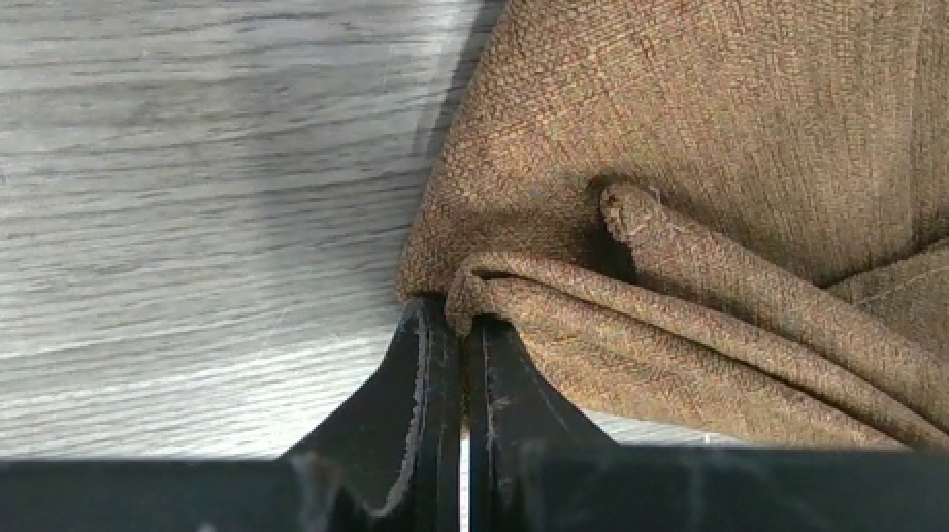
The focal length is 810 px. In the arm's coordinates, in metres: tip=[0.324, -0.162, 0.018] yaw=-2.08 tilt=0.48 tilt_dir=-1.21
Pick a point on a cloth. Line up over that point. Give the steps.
Cloth: at (787, 176)
Going straight down, the gripper lands at: (450, 304)
Gap right in the image ~ 0.070 m
Gap up in the image ~ 0.018 m
Image right, in the arm's axes = (cos(yaw), sin(yaw)) = (cos(-2.08), sin(-2.08)) = (-0.487, -0.873)
Image up, in the arm's axes = (-sin(yaw), cos(yaw)) = (0.873, -0.487)
Move = gap right * image right + gap up * image up = 0.070 * (-0.487, -0.873) + 0.018 * (0.873, -0.487) = (-0.018, -0.070) m
Target = tip + move = (0.324, -0.162) + (-0.018, -0.070) = (0.306, -0.232) m
Length of the move = sqrt((-0.018)**2 + (-0.070)**2) = 0.072 m
Lined up before the move (within 0.02 m)? 0.072 >= 0.02, so no
